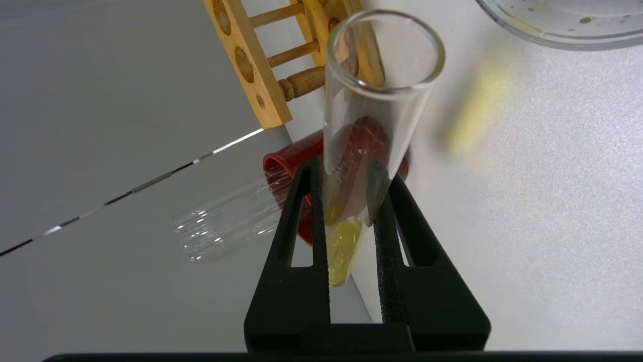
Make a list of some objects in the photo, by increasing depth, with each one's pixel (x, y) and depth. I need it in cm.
- wooden test tube rack: [268, 97], 19.0 cm
- red cup: [289, 158], 22.4 cm

